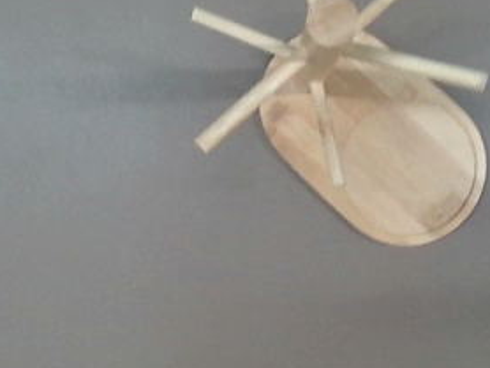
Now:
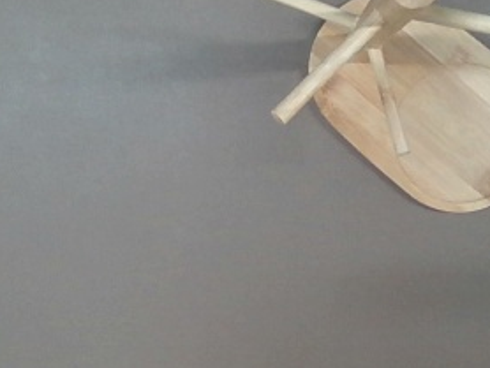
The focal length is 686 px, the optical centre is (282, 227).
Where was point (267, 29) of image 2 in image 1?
[220, 56]
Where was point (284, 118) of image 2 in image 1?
[205, 147]
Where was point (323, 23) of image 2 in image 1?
[271, 55]
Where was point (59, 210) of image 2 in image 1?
[5, 226]
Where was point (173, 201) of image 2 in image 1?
[121, 222]
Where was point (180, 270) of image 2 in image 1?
[125, 291]
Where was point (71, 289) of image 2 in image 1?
[14, 306]
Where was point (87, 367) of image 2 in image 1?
out of view
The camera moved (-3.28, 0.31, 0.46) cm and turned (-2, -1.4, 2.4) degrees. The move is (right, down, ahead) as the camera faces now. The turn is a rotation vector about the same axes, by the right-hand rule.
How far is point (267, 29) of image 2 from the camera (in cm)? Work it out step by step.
Match in image 1: (220, 56)
Lens distortion: small
Without the rotation = (220, 56) rotated by (2, 1.4, -2.4) degrees = (229, 33)
Disparity in x = 229 - 267 = -38 px
Pixels from centre = 229 - 282 = -53 px
Depth = (focal length * move right - pixels from centre * move ahead) / disparity = (686 * (-3.28) - (-53) * 0.46) / (-38) = (-2250.08 - (-24.38)) / (-38) = -2225.7 / (-38) = 58.6 cm
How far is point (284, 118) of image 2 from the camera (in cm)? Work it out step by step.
Match in image 1: (205, 147)
Lens distortion: small
Without the rotation = (205, 147) rotated by (2, 1.4, -2.4) degrees = (218, 126)
Disparity in x = 218 - 284 = -66 px
Pixels from centre = 218 - 282 = -64 px
Depth = (focal length * move right - pixels from centre * move ahead) / disparity = (686 * (-3.28) - (-64) * 0.46) / (-66) = (-2250.08 - (-29.44)) / (-66) = -2220.64 / (-66) = 33.6 cm
